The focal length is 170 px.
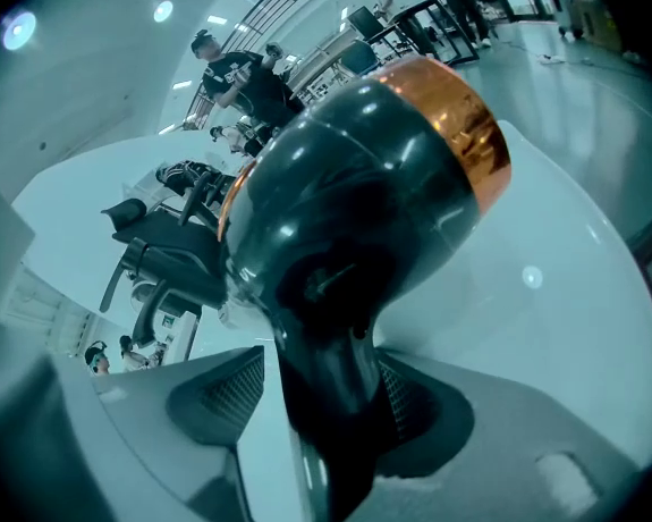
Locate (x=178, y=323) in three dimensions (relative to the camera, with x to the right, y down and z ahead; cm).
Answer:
(-74.0, 31.5, 66.1)

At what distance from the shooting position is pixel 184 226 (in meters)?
0.860

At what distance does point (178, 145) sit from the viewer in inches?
84.50

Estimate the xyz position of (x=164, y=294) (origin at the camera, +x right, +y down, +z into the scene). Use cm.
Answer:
(-19.1, 3.9, 15.4)

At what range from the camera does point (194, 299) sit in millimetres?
185

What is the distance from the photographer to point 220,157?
2.855 meters

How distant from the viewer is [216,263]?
2.622 feet

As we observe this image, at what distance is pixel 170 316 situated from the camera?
63.8cm

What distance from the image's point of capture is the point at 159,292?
0.147 metres

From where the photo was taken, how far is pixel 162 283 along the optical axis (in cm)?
15.4

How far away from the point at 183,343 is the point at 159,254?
75.2cm

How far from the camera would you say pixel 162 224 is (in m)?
0.760

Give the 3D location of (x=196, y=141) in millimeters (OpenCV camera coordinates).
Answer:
(-2540, -2436, 2506)
